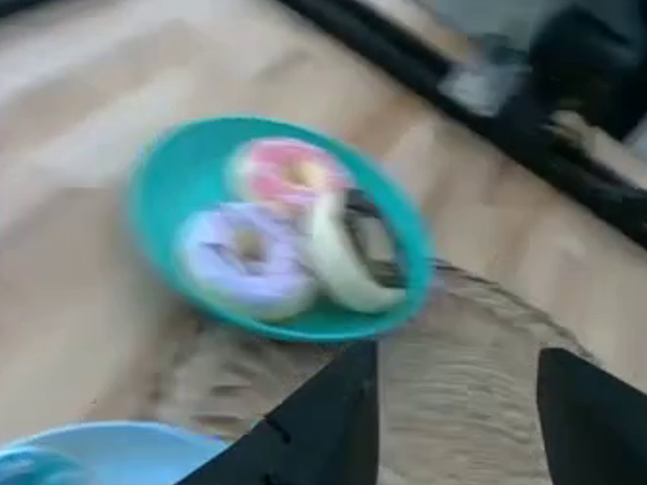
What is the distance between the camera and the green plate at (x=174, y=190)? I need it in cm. around 41 cm
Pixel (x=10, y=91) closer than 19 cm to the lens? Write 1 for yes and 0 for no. 0
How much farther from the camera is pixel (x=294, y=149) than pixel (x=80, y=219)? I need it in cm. around 6 cm
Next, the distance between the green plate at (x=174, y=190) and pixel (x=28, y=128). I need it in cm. around 9 cm
